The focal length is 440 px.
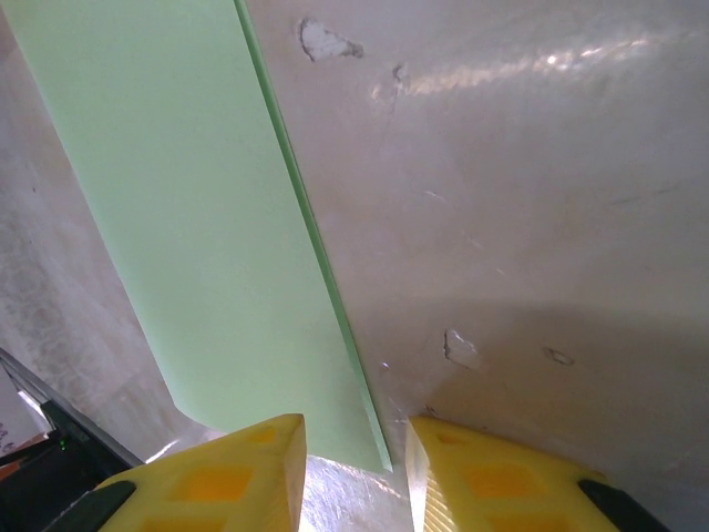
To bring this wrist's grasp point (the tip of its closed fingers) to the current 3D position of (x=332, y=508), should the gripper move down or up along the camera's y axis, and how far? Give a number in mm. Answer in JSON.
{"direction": "down", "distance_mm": 37}

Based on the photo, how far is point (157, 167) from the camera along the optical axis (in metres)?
0.112

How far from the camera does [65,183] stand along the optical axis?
0.160 m

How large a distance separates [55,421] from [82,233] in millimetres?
347

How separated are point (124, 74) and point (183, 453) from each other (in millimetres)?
88

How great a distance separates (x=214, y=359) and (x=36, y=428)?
0.651 m

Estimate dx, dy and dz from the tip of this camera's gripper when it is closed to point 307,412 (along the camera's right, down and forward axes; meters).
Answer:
(-0.013, 0.003, 0.024)

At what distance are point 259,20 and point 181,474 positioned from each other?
0.074m

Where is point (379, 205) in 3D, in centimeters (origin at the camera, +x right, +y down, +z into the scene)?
(0.4, -1.1, 7.3)

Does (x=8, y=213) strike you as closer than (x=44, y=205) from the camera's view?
No

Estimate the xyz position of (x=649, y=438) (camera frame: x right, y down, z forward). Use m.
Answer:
(0.041, 0.023, 0.060)

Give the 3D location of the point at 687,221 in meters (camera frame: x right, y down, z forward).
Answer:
(0.036, -0.005, 0.047)

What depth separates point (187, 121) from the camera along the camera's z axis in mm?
96

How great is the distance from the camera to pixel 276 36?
0.071m

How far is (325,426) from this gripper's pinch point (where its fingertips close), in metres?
0.023

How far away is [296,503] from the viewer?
8.3cm

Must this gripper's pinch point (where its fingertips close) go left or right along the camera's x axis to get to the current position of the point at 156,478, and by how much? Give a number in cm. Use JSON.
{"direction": "left", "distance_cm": 3.1}

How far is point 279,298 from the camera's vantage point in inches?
4.02

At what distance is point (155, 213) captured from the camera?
0.124 m

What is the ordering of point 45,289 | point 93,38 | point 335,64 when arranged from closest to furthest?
point 335,64 → point 93,38 → point 45,289

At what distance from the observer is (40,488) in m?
0.347

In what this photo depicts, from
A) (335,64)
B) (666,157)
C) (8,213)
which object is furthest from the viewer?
(8,213)

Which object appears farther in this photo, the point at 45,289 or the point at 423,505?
the point at 45,289

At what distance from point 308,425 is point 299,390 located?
1.2 cm

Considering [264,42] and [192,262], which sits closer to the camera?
[264,42]

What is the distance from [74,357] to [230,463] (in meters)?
0.268

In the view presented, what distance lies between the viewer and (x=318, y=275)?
0.090 m
